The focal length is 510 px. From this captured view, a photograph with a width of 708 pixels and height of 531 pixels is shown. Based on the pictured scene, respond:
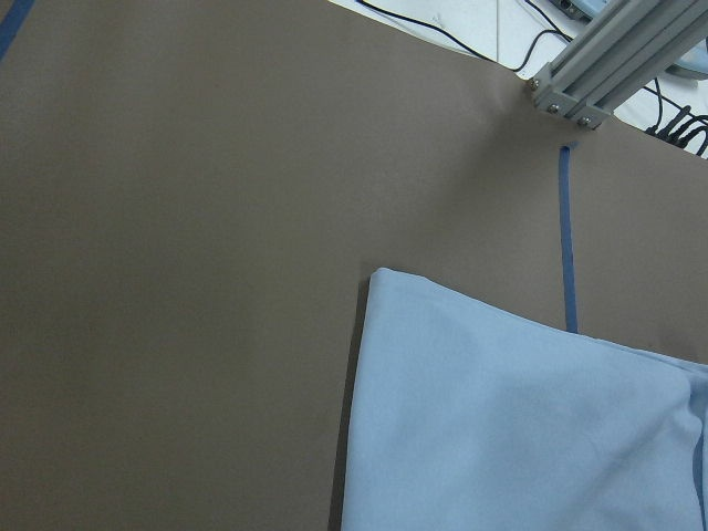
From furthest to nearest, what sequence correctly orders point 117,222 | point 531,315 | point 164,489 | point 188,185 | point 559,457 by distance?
point 531,315 > point 559,457 > point 188,185 > point 117,222 > point 164,489

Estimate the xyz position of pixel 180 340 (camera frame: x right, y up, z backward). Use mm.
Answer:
(-92, -38, -272)

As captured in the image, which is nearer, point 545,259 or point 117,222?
point 117,222

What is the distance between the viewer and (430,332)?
1.070 ft

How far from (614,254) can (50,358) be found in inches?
15.57

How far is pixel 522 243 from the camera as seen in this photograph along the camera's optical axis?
38.3cm

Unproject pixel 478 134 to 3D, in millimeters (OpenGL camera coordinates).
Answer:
(98, 106, -408)

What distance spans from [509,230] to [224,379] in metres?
0.231

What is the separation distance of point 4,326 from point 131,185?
9.7cm

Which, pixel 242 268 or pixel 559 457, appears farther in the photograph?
pixel 559 457

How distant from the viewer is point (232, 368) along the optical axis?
27.6cm

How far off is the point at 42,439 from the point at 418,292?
21.8 cm

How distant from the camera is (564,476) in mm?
321

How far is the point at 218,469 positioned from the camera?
255mm

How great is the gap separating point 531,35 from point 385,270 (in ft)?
1.566

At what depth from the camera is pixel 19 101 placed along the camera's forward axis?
0.287 meters

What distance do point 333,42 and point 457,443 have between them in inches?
11.66

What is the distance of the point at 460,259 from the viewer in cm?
35.7

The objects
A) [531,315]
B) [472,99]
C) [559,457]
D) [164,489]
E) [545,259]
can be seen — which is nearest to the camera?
[164,489]

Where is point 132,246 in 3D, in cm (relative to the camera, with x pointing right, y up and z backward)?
(-12.1, 1.2, -28.0)

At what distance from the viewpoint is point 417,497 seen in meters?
0.283

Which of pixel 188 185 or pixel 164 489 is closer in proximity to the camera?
pixel 164 489

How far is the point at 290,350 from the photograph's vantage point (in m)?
0.291
